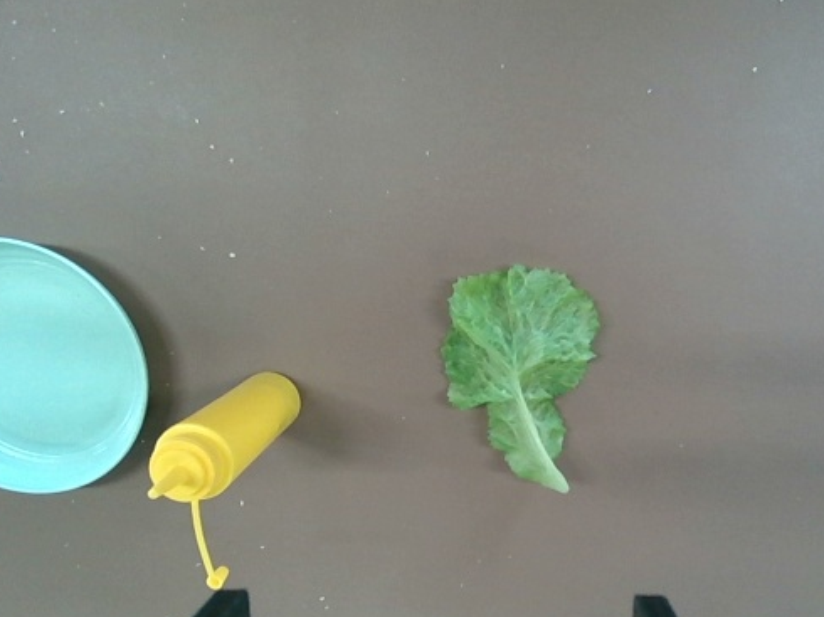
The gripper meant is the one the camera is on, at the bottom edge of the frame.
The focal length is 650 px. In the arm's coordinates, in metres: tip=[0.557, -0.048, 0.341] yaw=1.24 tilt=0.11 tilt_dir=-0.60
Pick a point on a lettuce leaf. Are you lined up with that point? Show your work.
Lettuce leaf: pixel (520, 362)
Where the gripper would land: (484, 354)
Error right in the image ≈ 0.027 m
Error up in the image ≈ -0.004 m
Image right, in the arm's axes = (cos(yaw), sin(yaw)) = (cos(1.24), sin(1.24)) = (0.325, 0.946)
Image up, in the arm's axes = (-sin(yaw), cos(yaw)) = (-0.946, 0.325)
Move = error right * image right + error up * image up = 0.027 * (0.325, 0.946) + (-0.004) * (-0.946, 0.325) = (0.013, 0.024) m
Target = tip + move = (0.557, -0.048) + (0.013, 0.024) = (0.570, -0.024) m
Distance to move = sqrt(0.013^2 + 0.024^2) = 0.027 m
Lined up (within 0.02 m)? 0.027 >= 0.02, so no
